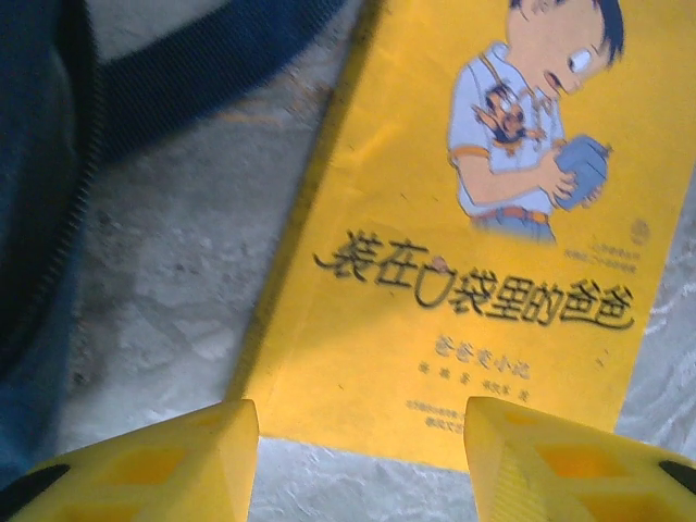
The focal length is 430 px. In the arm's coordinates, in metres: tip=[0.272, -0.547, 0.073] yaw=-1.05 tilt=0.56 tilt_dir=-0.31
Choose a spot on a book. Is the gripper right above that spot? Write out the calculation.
Book: at (474, 247)
Going straight down, the gripper lands at: (310, 374)
Offset right in the picture ≈ 0.055 m
Offset up in the picture ≈ 0.035 m
Picture right, in the arm's axes = (cos(yaw), sin(yaw)) = (cos(-1.05), sin(-1.05)) = (0.498, -0.867)
Picture up, in the arm's axes = (-sin(yaw), cos(yaw)) = (0.867, 0.498)
Move = offset right × picture right + offset up × picture up = 0.055 × (0.498, -0.867) + 0.035 × (0.867, 0.498) = (0.058, -0.030) m
New position = tip + move = (0.272, -0.547) + (0.058, -0.030) = (0.330, -0.577) m
Distance to move = √(0.058² + (-0.030)²) = 0.065 m
Lined up (within 0.02 m)? 0.065 ≥ 0.02, so no
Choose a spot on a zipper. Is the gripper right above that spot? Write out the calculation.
Zipper: at (76, 42)
Going straight down, the gripper lands at: (310, 374)
Offset right in the picture ≈ -0.056 m
Offset up in the picture ≈ 0.087 m
Picture right, in the arm's axes = (cos(yaw), sin(yaw)) = (cos(-1.05), sin(-1.05)) = (0.498, -0.867)
Picture up, in the arm's axes = (-sin(yaw), cos(yaw)) = (0.867, 0.498)
Move = offset right × picture right + offset up × picture up = -0.056 × (0.498, -0.867) + 0.087 × (0.867, 0.498) = (0.048, 0.092) m
New position = tip + move = (0.272, -0.547) + (0.048, 0.092) = (0.320, -0.455) m
Distance to move = √(0.048² + 0.092²) = 0.104 m
Lined up (within 0.02 m)? 0.104 ≥ 0.02, so no
